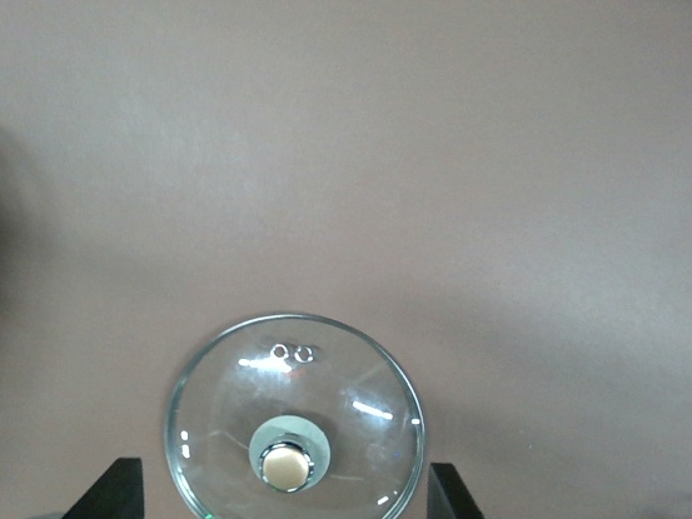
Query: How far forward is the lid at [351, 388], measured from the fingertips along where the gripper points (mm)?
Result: 278 mm
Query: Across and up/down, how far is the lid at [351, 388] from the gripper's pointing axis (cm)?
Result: 4.1 cm right, 3.8 cm down
